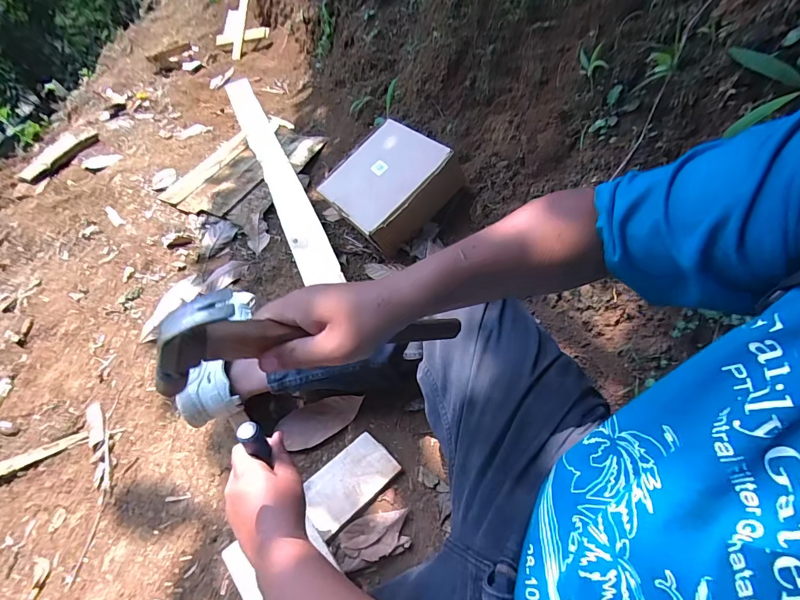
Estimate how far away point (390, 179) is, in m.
0.898
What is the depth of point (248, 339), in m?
0.342
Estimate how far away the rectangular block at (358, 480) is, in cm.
62.9
